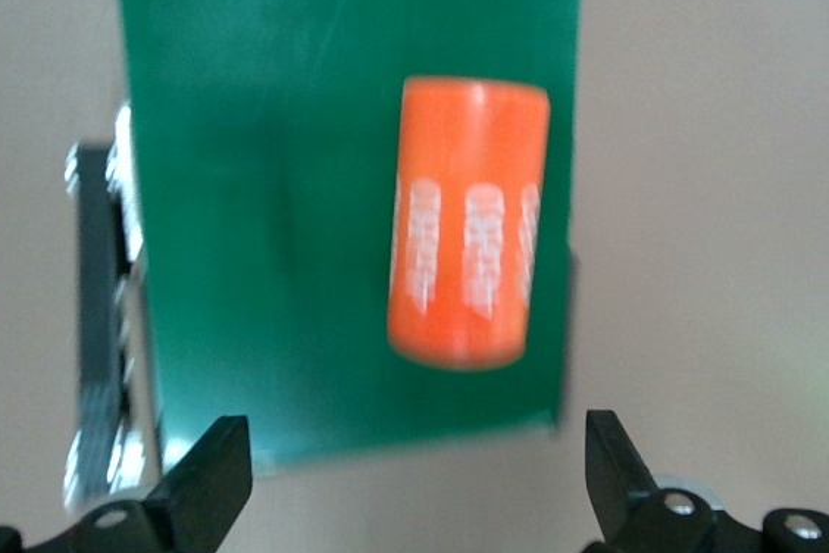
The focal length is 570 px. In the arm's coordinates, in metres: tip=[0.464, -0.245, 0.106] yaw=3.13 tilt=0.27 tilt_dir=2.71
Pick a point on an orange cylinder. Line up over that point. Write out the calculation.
Orange cylinder: at (468, 219)
Spot straight below the gripper: (394, 349)
Gap right in the picture ≈ 0.019 m
Gap up in the picture ≈ 0.056 m
Picture right, in the arm's axes = (cos(yaw), sin(yaw)) = (cos(3.13), sin(3.13)) = (-1.000, 0.012)
Picture up, in the arm's axes = (-sin(yaw), cos(yaw)) = (-0.012, -1.000)
Move = gap right · picture right + gap up · picture up = 0.019 · (-1.000, 0.012) + 0.056 · (-0.012, -1.000) = (-0.020, -0.056) m
Target = tip + move = (0.464, -0.245) + (-0.020, -0.056) = (0.444, -0.301) m
Length of the move = √((-0.020)² + (-0.056)²) = 0.059 m
Lined up before the move (within 0.02 m)? 0.059 ≥ 0.02, so no
